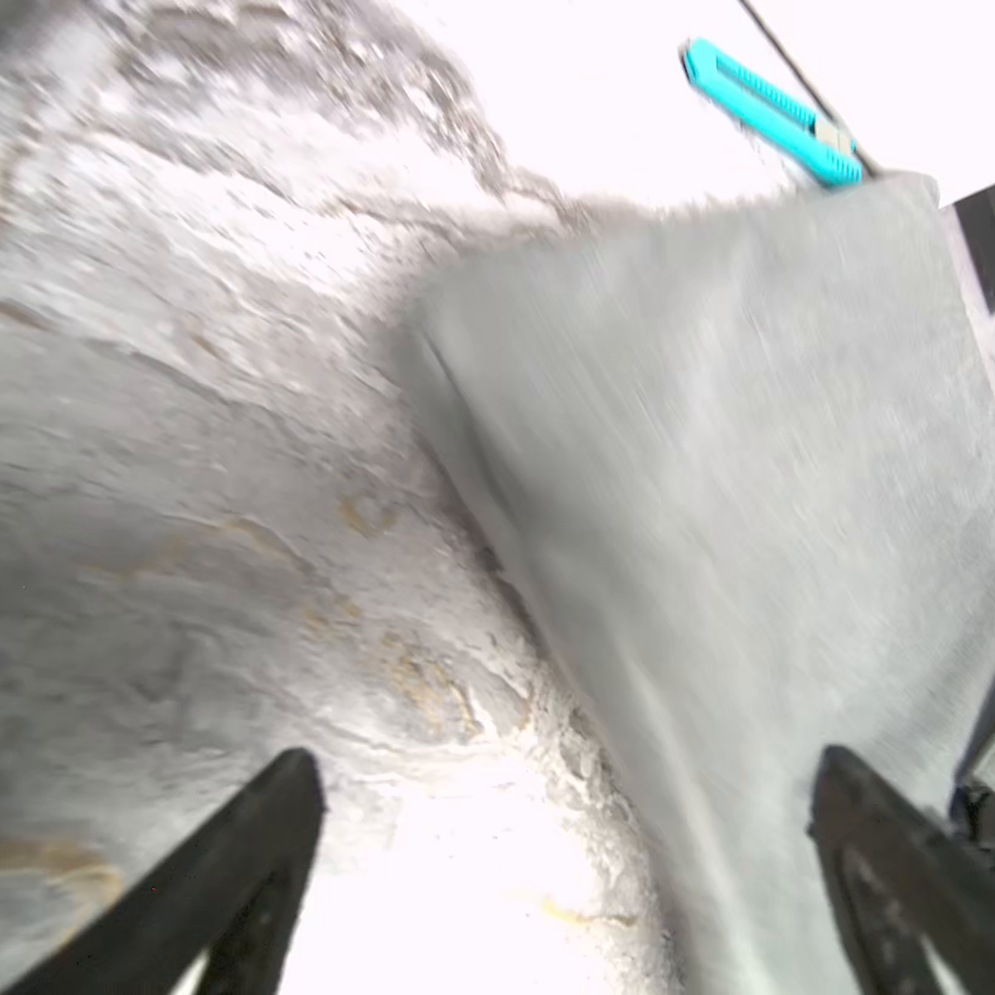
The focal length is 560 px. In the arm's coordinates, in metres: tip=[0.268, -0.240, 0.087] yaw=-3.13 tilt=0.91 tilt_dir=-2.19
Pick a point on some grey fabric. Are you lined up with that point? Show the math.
Grey fabric: pixel (771, 375)
Where the gripper would land if lowered vertically: (407, 727)
Offset right in the image: about 0.135 m
Offset up in the image: about 0.119 m
Image right, in the arm's axes = (cos(yaw), sin(yaw)) = (cos(-3.13), sin(-3.13)) = (-1.000, -0.012)
Image up, in the arm's axes = (-sin(yaw), cos(yaw)) = (0.012, -1.000)
Move = offset right * image right + offset up * image up = 0.135 * (-1.000, -0.012) + 0.119 * (0.012, -1.000) = (-0.134, -0.121) m
Target = tip + move = (0.268, -0.240) + (-0.134, -0.121) = (0.134, -0.361) m
Distance to move = sqrt((-0.134)^2 + (-0.121)^2) = 0.181 m
Lined up (within 0.02 m)? 0.181 >= 0.02, so no
